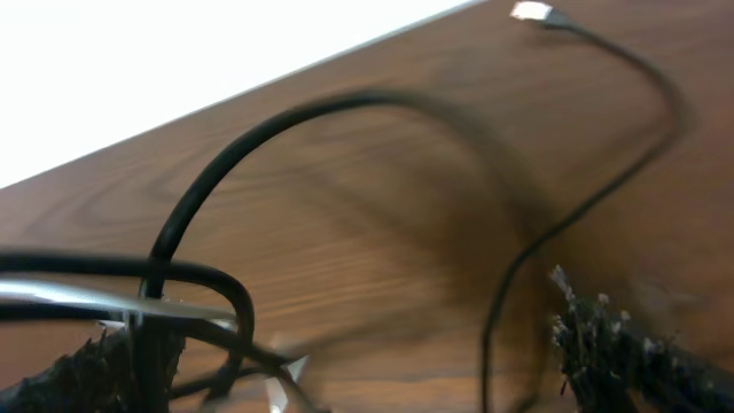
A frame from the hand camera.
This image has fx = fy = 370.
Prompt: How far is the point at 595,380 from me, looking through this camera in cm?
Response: 8.1 centimeters

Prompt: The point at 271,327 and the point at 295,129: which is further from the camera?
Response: the point at 295,129

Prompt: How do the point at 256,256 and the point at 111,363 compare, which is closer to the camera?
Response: the point at 111,363

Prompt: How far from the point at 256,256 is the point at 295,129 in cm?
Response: 13.7 centimeters

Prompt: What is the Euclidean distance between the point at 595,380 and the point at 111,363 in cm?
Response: 9.9 centimeters

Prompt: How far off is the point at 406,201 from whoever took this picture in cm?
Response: 29.4 centimeters

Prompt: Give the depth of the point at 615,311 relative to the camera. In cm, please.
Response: 21.0 centimeters

